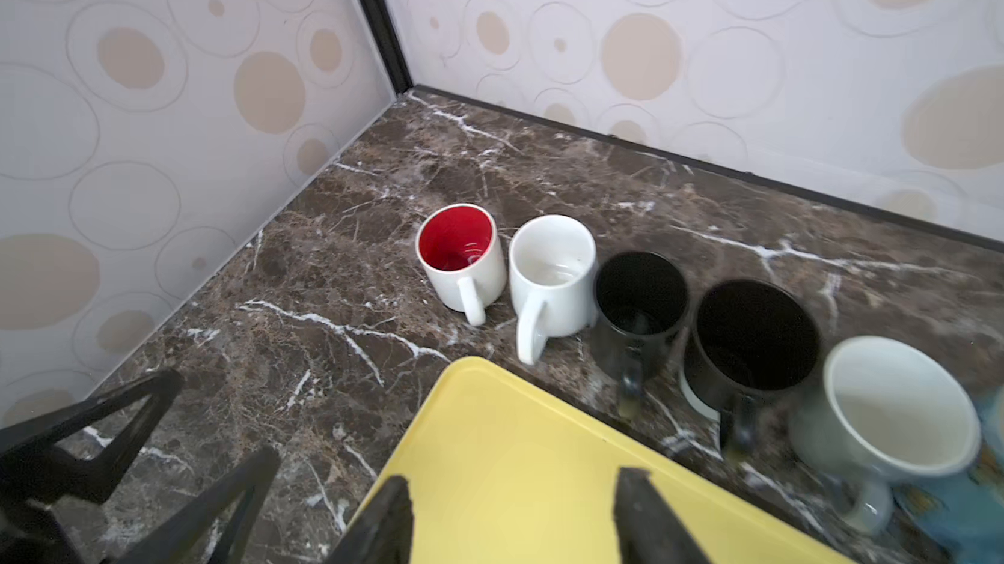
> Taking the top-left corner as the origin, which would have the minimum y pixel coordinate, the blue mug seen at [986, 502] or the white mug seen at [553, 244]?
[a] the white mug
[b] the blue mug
a
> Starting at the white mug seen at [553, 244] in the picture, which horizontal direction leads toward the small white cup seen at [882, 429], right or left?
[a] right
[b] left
a
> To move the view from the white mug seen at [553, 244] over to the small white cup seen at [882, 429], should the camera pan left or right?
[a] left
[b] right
b
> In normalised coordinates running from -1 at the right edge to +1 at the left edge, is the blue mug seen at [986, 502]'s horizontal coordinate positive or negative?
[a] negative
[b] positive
a
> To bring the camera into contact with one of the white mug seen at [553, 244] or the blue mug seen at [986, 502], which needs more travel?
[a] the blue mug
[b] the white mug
b
